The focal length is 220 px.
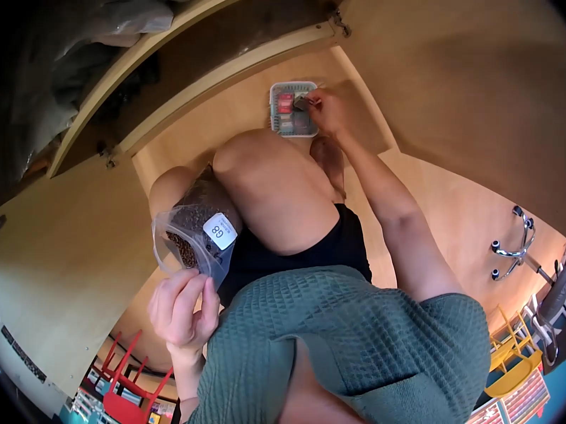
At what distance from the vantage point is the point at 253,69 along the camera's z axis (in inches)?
21.90

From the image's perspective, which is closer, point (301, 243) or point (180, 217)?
point (180, 217)

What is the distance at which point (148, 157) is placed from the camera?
0.687 metres

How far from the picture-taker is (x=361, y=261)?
1.478 feet

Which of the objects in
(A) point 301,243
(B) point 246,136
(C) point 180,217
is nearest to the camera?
(C) point 180,217

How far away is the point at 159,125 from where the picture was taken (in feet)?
1.802

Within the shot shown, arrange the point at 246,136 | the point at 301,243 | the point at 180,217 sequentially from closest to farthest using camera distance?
the point at 180,217
the point at 246,136
the point at 301,243

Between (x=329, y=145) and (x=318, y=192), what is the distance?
1.015ft

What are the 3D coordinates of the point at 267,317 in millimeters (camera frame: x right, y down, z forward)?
(-20, 127, 240)

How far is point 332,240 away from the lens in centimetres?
37.4

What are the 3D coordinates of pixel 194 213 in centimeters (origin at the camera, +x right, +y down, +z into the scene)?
(-10.2, 0.2, 23.8)

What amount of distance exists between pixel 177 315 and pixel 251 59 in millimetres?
587

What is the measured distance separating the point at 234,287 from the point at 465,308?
1.278 feet

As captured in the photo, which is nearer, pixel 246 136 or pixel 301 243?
pixel 246 136

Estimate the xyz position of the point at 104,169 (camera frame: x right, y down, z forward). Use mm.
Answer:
(-532, -125, 474)

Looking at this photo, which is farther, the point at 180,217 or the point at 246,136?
the point at 246,136

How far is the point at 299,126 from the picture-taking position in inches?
23.27

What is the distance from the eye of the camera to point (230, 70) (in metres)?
0.488

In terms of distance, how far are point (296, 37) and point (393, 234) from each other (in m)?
0.538

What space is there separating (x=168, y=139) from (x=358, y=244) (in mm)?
686

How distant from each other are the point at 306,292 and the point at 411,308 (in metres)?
0.126

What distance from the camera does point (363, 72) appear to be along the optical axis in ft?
1.487

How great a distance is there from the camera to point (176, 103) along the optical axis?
20.60 inches
